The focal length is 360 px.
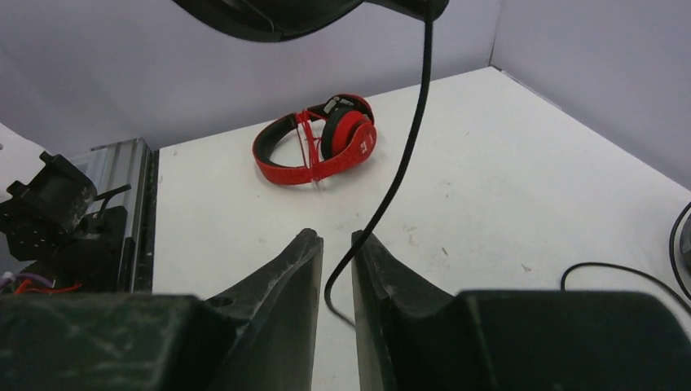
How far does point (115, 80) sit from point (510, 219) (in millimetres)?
647

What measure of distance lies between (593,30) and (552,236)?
1.162 feet

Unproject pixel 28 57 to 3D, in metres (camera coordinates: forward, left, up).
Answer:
(0.523, 0.471, 0.206)

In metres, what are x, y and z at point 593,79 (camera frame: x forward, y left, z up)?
(0.573, -0.411, 0.189)

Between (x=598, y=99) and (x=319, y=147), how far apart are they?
1.525 ft

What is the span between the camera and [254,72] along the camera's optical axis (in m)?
0.646

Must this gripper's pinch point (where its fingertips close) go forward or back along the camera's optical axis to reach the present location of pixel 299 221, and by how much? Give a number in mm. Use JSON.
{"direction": "forward", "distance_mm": 333}

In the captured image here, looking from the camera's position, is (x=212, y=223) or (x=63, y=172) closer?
(x=63, y=172)

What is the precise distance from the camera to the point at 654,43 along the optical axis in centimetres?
47.4

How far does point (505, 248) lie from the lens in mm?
427

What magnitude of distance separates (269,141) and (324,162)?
0.144 metres

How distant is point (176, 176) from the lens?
57.5 cm

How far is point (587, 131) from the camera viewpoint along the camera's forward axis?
22.82 inches

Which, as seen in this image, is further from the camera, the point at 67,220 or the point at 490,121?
the point at 490,121

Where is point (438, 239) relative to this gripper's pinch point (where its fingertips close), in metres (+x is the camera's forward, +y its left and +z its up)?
(0.295, -0.123, -0.038)

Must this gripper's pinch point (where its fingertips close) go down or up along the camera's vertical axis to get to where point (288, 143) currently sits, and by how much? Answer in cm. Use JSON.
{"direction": "up", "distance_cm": 10.7}

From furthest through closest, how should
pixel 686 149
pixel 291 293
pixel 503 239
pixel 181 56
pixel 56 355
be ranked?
pixel 181 56
pixel 686 149
pixel 503 239
pixel 291 293
pixel 56 355

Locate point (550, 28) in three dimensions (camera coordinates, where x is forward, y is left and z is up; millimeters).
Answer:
(622, -369, 297)

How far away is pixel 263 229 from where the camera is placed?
0.478m

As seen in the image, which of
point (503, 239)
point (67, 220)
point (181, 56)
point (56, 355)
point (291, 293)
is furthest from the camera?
point (181, 56)

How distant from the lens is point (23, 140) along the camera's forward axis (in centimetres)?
34.3

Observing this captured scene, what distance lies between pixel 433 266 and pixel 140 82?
0.556 metres

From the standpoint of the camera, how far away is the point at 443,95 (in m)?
0.696

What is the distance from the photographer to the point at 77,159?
2.046ft

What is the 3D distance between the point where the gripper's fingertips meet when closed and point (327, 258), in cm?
29.8

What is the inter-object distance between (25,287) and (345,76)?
593mm

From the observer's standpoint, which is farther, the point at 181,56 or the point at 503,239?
the point at 181,56
